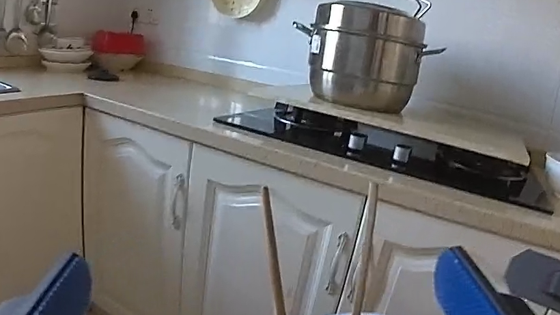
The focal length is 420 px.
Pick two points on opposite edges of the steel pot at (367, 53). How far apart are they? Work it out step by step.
Physical size ≈ 29.2 cm
Edges: (309, 72), (425, 41)
Size in pixels = sqrt((425 - 309)^2 + (72 - 41)^2) = 120 px
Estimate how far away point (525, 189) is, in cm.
75.7
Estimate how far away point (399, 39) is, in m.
0.913
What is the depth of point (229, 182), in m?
0.900
